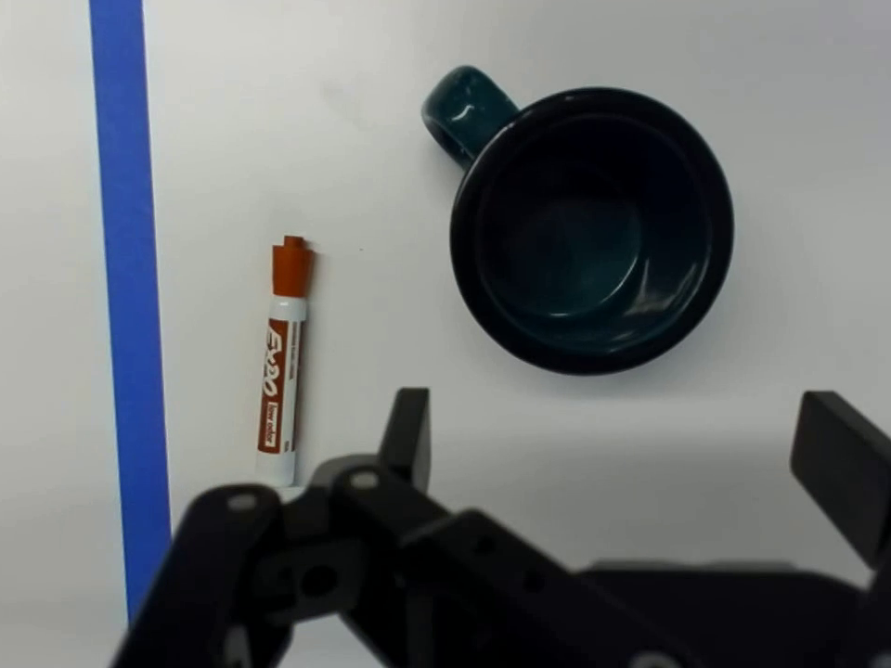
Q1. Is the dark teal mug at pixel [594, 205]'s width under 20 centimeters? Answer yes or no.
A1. Yes.

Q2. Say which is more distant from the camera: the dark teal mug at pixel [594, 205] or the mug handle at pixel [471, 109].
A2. The dark teal mug, it's more distant.

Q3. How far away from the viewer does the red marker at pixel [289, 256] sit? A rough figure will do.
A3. The depth is 31 centimeters.

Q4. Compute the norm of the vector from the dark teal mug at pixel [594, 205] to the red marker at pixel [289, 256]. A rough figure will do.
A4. That's roughly 14 centimeters.

